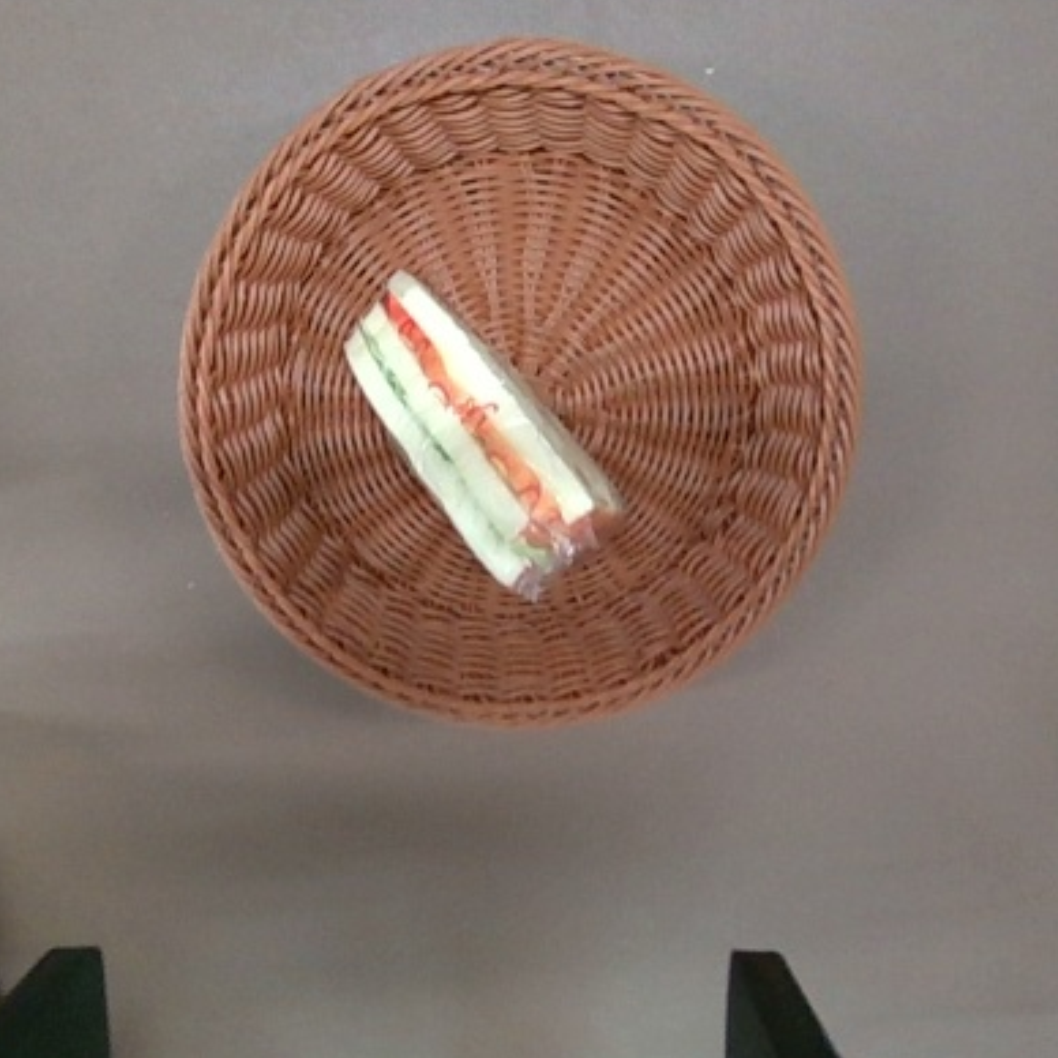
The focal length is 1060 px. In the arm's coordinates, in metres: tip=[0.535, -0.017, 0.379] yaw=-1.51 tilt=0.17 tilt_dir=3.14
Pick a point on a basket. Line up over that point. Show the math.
Basket: pixel (715, 601)
Going straight down, the gripper lands at: (474, 542)
Offset right in the image ≈ 0.111 m
Offset up in the image ≈ -0.051 m
Image right, in the arm's axes = (cos(yaw), sin(yaw)) = (cos(-1.51), sin(-1.51)) = (0.061, -0.998)
Image up, in the arm's axes = (-sin(yaw), cos(yaw)) = (0.998, 0.061)
Move = offset right × image right + offset up × image up = 0.111 × (0.061, -0.998) + (-0.051) × (0.998, 0.061) = (-0.044, -0.114) m
Target = tip + move = (0.535, -0.017) + (-0.044, -0.114) = (0.491, -0.131) m
Length of the move = √((-0.044)² + (-0.114)²) = 0.122 m
Lined up already (within 0.02 m)? 0.122 ≥ 0.02, so no
